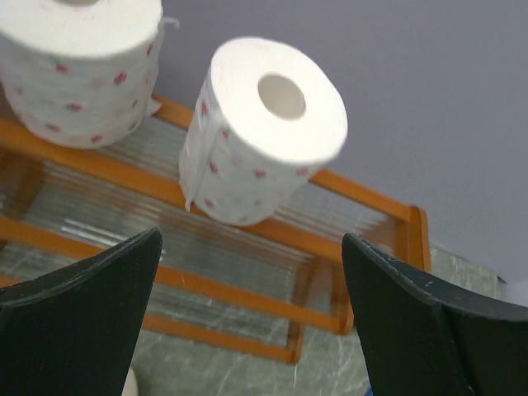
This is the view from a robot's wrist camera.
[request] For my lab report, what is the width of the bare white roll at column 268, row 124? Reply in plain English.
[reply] Just about 9.9 cm.
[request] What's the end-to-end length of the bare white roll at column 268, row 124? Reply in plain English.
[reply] Somewhere around 15.3 cm.
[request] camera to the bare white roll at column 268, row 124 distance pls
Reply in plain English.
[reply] That's 21.0 cm.
